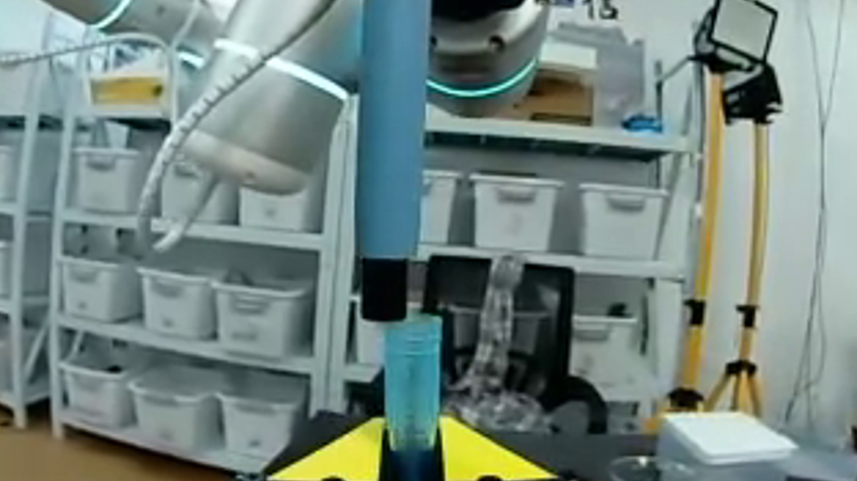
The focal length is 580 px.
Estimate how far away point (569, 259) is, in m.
1.778
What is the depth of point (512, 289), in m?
1.592
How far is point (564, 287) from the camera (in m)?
1.576
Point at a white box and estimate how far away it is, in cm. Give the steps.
Position in the image: (517, 204)
Edges: (477, 211), (554, 216)
Apparent span = √((554 − 477)² + (216 − 211)²) = 77 px
True span ≈ 24.6 cm
Depth = focal length × true span / apparent span = 580 × 24.6 / 77 = 185.3 cm
